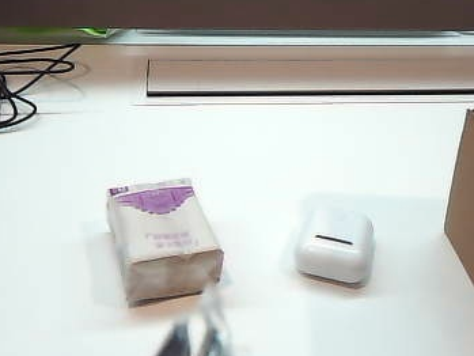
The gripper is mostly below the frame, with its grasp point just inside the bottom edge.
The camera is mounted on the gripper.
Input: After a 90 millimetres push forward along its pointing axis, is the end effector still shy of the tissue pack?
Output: yes
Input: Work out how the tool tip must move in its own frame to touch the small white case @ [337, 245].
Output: right 52 millimetres, down 156 millimetres, forward 198 millimetres
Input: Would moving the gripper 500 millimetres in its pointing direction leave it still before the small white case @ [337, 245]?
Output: no
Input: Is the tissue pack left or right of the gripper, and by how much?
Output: left 43 millimetres
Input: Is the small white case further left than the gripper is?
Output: no
